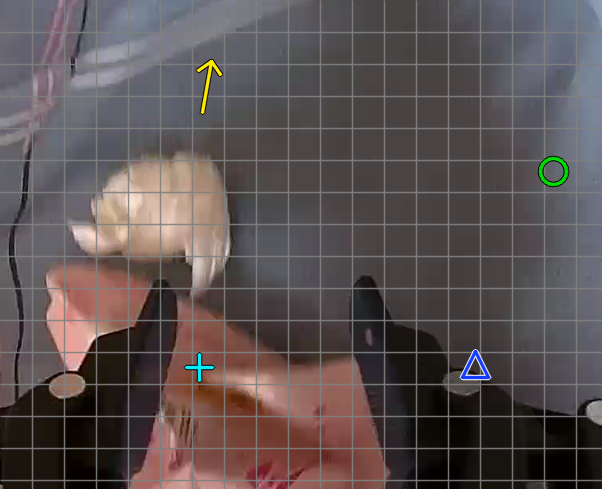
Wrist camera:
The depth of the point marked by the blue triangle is 0.14 metres.
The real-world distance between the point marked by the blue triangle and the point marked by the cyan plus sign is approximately 0.08 metres.
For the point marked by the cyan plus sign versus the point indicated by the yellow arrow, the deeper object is the point indicated by the yellow arrow.
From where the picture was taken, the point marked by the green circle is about 0.14 metres away.
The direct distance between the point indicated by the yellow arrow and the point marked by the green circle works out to 0.16 metres.
